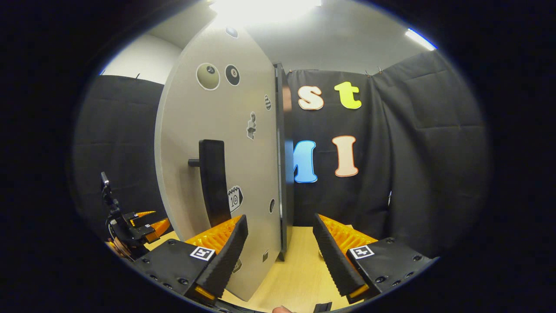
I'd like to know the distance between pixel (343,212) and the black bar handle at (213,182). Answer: 90.2 cm
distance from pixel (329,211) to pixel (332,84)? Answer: 103.0 cm
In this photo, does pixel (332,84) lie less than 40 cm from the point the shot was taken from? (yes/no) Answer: No
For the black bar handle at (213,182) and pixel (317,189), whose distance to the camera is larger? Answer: Pixel (317,189)
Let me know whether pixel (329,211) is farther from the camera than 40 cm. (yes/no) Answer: Yes
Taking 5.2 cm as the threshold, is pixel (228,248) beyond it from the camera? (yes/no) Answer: Yes
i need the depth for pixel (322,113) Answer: 83.6 cm
